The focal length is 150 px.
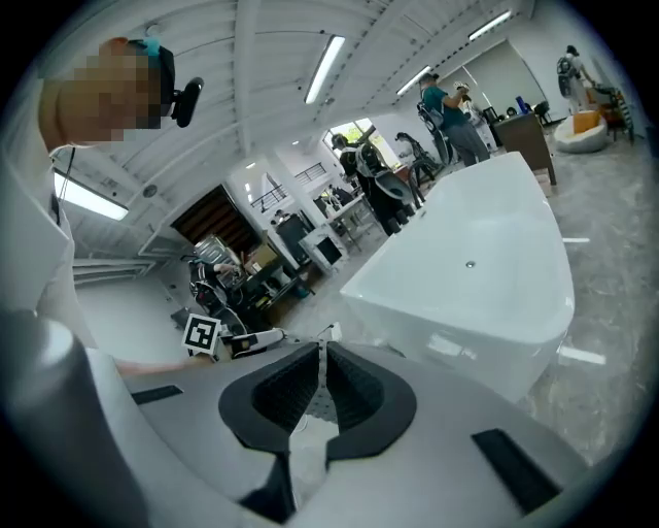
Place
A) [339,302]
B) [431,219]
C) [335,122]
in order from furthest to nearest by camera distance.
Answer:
[335,122] > [339,302] > [431,219]

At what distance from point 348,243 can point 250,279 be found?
1.93m

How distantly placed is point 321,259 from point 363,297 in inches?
77.48

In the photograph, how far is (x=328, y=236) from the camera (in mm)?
2541

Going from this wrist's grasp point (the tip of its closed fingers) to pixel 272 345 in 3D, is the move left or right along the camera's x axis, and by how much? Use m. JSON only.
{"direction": "left", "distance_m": 0.100}

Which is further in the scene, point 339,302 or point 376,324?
point 339,302

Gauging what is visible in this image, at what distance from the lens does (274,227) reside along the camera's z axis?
9.730 ft

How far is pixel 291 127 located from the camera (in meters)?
2.58

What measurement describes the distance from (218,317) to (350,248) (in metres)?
2.47

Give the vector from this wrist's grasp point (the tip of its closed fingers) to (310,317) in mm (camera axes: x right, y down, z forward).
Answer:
(-202, 617, 1841)

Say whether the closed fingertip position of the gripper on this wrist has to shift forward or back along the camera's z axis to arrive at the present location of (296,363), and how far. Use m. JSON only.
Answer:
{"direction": "back", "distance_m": 0.027}

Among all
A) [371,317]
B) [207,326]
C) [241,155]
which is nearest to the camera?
[207,326]

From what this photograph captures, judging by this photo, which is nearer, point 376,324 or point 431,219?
point 376,324

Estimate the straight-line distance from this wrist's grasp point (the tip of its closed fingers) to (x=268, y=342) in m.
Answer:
0.22

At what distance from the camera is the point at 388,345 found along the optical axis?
0.71 meters

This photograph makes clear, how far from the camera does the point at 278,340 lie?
0.943ft

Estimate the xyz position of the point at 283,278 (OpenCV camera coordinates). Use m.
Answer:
(-0.791, 0.253, 2.804)

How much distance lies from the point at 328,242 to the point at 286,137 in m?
2.36

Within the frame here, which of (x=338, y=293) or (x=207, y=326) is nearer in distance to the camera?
(x=207, y=326)

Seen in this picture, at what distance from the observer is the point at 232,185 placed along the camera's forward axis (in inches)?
98.38

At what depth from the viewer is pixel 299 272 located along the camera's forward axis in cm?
276.3

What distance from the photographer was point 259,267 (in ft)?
7.28

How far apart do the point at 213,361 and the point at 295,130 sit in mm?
3871

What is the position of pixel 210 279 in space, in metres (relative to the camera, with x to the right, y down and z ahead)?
(-1.377, 0.175, 1.598)

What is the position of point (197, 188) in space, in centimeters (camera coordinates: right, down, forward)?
(-220.0, -130.9, 203.6)

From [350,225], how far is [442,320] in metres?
2.96

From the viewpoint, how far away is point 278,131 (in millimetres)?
2454
